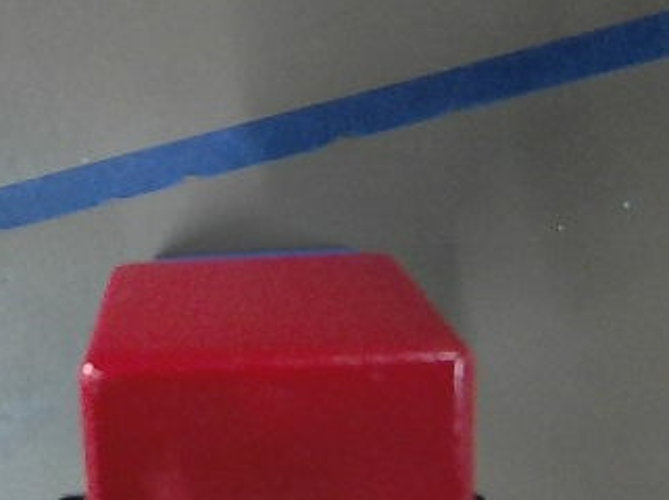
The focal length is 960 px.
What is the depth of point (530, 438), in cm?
23.3
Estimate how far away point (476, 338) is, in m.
0.228
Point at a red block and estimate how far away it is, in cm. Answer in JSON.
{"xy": [280, 401], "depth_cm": 12.2}
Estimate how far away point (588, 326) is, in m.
0.228
